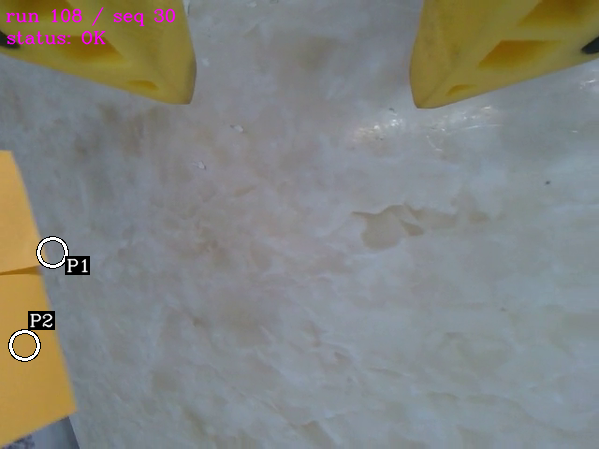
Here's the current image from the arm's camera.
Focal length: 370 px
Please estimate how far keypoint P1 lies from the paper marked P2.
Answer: 29.8 cm
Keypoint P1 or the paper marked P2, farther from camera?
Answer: keypoint P1
